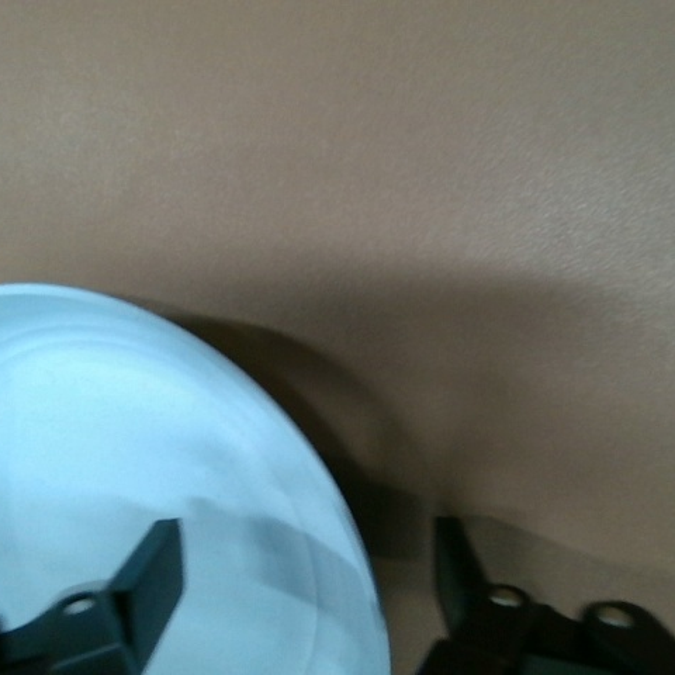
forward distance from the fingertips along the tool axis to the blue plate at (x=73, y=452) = 2.4 cm.
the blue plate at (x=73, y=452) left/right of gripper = Left.
